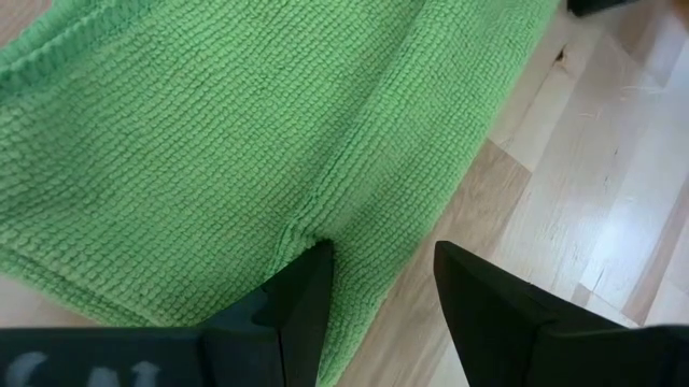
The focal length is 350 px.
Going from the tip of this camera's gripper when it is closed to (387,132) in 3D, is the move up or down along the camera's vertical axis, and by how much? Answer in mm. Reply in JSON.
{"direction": "up", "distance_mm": 38}

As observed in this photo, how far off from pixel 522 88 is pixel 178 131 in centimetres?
11.9

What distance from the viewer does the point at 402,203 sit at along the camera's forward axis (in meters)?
0.109

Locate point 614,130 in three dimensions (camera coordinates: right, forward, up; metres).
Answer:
(0.106, 0.138, 0.026)

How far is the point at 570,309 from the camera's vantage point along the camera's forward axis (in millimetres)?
64

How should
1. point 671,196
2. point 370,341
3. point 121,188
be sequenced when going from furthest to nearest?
point 671,196
point 370,341
point 121,188

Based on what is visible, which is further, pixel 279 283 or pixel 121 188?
pixel 121 188

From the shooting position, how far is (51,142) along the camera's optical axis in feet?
0.294

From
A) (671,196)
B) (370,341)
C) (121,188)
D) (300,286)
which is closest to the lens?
(300,286)

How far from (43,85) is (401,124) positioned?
97mm

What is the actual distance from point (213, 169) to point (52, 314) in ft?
0.193

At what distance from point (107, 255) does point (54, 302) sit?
1.9 centimetres

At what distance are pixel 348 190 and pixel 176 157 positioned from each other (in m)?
0.051

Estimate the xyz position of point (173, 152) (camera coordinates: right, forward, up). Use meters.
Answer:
(-0.050, 0.100, 0.013)

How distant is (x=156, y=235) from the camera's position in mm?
99

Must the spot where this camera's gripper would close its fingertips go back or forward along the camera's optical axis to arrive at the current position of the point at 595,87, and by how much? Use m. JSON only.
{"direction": "forward", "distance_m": 0.026}

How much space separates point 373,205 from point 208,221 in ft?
0.162

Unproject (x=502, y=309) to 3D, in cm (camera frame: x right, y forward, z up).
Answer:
(3.0, 6.7, -2.2)

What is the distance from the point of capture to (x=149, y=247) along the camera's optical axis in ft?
0.321

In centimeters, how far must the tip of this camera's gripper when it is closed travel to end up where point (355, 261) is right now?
0.8

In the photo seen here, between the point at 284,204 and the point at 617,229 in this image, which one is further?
the point at 617,229

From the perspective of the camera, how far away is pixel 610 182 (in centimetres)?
13.8

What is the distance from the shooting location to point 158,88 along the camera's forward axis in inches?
3.92

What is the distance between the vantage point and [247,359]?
0.044 m

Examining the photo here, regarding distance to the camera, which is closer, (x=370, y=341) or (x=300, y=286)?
(x=300, y=286)

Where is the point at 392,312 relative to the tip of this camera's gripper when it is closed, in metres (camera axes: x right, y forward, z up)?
(0.005, 0.011, -0.021)

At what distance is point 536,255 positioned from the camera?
5.14 inches
